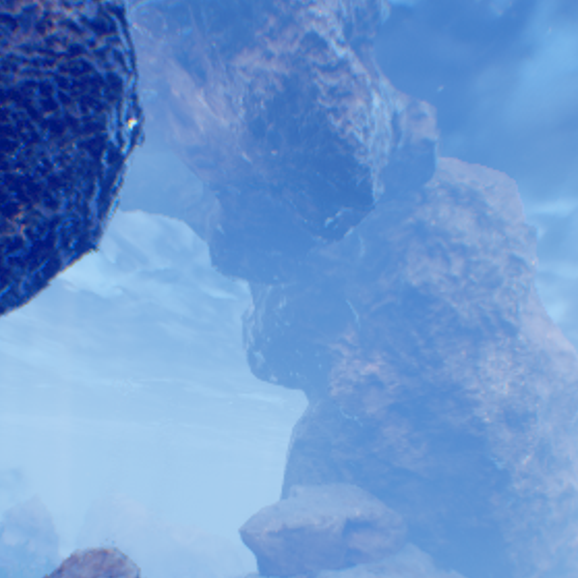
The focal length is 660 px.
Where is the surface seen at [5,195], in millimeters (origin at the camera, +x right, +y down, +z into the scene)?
(-2064, -622, 5034)

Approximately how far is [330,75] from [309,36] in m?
0.56

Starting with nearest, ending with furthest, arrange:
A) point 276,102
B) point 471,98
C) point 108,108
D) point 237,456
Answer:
point 108,108
point 276,102
point 471,98
point 237,456

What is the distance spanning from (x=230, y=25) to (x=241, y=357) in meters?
23.8

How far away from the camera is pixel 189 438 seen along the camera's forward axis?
202ft

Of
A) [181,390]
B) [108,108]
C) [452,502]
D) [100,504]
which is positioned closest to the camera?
[108,108]

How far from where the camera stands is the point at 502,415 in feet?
46.4

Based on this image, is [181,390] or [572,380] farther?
[181,390]

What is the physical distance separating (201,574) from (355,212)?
2287cm

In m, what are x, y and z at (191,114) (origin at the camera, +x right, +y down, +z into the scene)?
(-1.60, -2.68, 11.62)

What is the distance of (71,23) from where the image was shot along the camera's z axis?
16.4 feet

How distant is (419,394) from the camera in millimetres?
15270

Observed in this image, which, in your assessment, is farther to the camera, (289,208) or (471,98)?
(471,98)

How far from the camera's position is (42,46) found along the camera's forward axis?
4877 millimetres

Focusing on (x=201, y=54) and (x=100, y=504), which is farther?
(x=100, y=504)

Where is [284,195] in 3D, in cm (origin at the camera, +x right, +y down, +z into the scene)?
(-8, -150, 1229)

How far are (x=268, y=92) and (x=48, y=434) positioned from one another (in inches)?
2703

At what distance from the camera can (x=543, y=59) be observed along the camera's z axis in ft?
42.3

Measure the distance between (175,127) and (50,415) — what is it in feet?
170

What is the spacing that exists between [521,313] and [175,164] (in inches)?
340

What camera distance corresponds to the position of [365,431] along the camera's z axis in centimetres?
1575

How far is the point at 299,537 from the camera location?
14.0 m

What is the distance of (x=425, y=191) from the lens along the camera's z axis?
1503 centimetres
